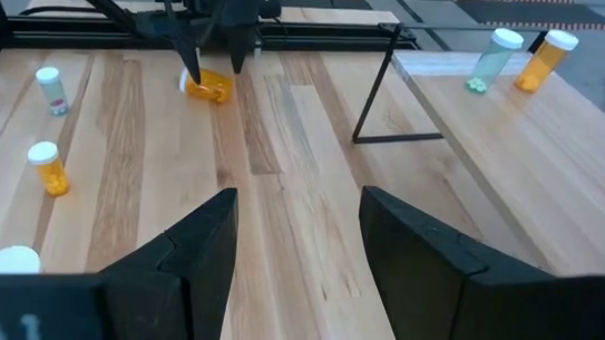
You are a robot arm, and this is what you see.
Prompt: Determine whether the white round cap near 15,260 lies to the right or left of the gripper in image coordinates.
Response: left

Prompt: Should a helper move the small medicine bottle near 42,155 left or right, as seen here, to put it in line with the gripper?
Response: right

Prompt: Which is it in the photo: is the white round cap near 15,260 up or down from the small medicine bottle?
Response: down

